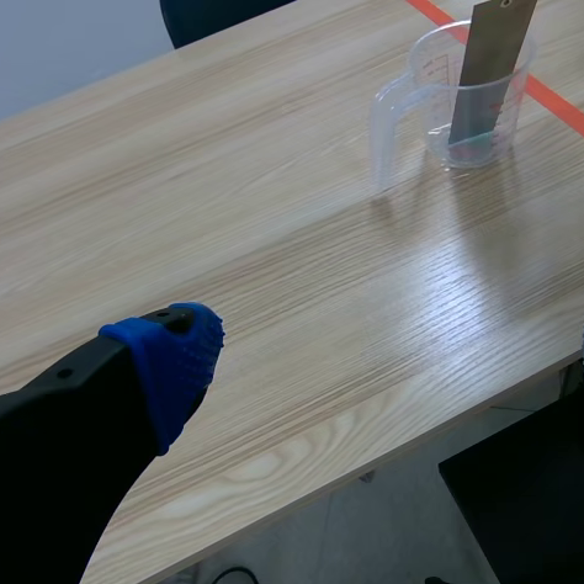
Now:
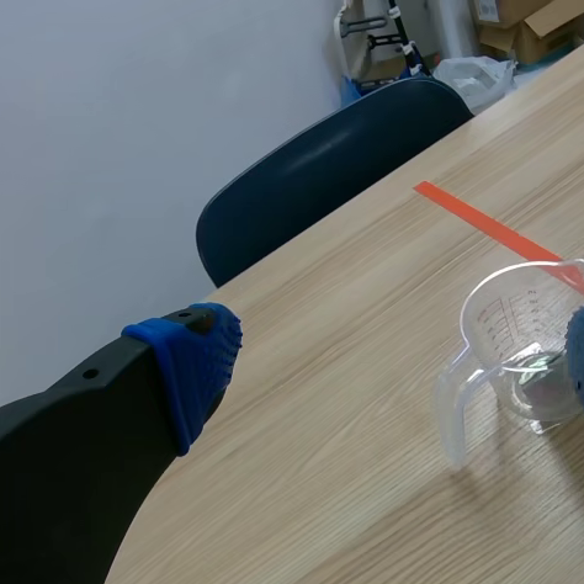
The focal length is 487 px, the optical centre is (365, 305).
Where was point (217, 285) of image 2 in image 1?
[176, 46]
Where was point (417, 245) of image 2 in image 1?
[382, 35]
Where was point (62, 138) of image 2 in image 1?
out of view
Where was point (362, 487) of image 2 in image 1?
[294, 204]
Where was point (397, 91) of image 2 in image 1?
out of view
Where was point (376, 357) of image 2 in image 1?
[325, 116]
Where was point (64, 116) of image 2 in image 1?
out of view
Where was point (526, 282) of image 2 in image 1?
hidden
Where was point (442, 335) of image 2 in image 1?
hidden
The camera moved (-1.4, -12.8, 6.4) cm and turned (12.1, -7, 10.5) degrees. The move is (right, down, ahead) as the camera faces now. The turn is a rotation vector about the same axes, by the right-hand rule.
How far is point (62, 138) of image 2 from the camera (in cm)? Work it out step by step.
Same point in image 1: out of view, so can't triangulate
Depth by eye: about 77.3 cm
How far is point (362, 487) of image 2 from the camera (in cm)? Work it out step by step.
Same point in image 1: (294, 204)
Lens distortion: small
With the camera's turn undone = (294, 204) rotated by (-12.1, 7, -10.5) degrees = (347, 317)
Parallax in y = 317 - 487 = -170 px
Pixels from centre = 317 - 305 = 12 px
Depth = (focal length * move down - pixels from centre * move ahead) / parallax = (487 * (-12.8) - 12 * 6.4) / (-170) = (-6233.6 - 76.8) / (-170) = -6310.4 / (-170) = 37.1 cm
